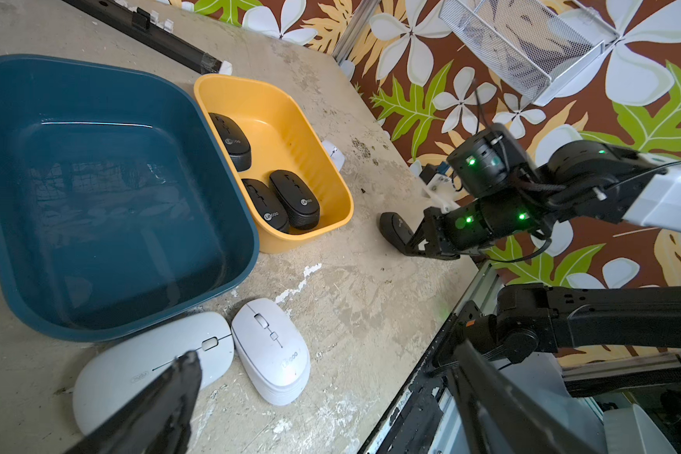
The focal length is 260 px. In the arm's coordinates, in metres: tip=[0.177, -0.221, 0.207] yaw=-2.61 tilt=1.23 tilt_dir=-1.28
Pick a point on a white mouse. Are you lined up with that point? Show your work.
White mouse: pixel (124, 369)
Where the gripper would land if lowered straight down: (204, 412)
Error right in the picture ≈ -0.068 m
Error up in the picture ≈ 0.019 m
Picture right, in the arm's axes = (cos(yaw), sin(yaw)) = (cos(-2.61), sin(-2.61)) = (-0.862, -0.507)
Picture up, in the arm's axes = (-sin(yaw), cos(yaw)) = (0.507, -0.862)
Move = error right × picture right + error up × picture up = -0.068 × (-0.862, -0.507) + 0.019 × (0.507, -0.862) = (0.068, 0.018) m
Target = tip + move = (0.177, -0.221) + (0.068, 0.018) = (0.245, -0.203) m
Length of the move = √(0.068² + 0.018²) = 0.070 m
Lined up (within 0.02 m)? 0.070 ≥ 0.02, so no
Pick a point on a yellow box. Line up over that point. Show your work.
Yellow box: pixel (269, 118)
Where the gripper would land if lowered straight down: (204, 412)
Error right in the picture ≈ -0.012 m (as if seen from straight overhead; perspective puts the point's pixel right of the landing spot)
Error up in the picture ≈ 0.385 m
Picture right, in the arm's axes = (cos(yaw), sin(yaw)) = (cos(-2.61), sin(-2.61)) = (-0.862, -0.507)
Picture up, in the arm's axes = (-sin(yaw), cos(yaw)) = (0.507, -0.862)
Move = error right × picture right + error up × picture up = -0.012 × (-0.862, -0.507) + 0.385 × (0.507, -0.862) = (0.206, -0.326) m
Target = tip + move = (0.177, -0.221) + (0.206, -0.326) = (0.383, -0.547) m
Length of the move = √(0.206² + (-0.326)²) = 0.386 m
Lined up before the move (within 0.02 m)? 0.386 ≥ 0.02, so no
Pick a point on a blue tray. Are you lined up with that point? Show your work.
Blue tray: pixel (124, 234)
Where the gripper would land if lowered straight down: (204, 412)
Error right in the picture ≈ -0.113 m
Error up in the picture ≈ 0.127 m
Picture right, in the arm's axes = (cos(yaw), sin(yaw)) = (cos(-2.61), sin(-2.61)) = (-0.862, -0.507)
Picture up, in the arm's axes = (-sin(yaw), cos(yaw)) = (0.507, -0.862)
Move = error right × picture right + error up × picture up = -0.113 × (-0.862, -0.507) + 0.127 × (0.507, -0.862) = (0.162, -0.052) m
Target = tip + move = (0.177, -0.221) + (0.162, -0.052) = (0.339, -0.273) m
Length of the move = √(0.162² + (-0.052)²) = 0.170 m
Lined up (within 0.02 m)? 0.170 ≥ 0.02, so no
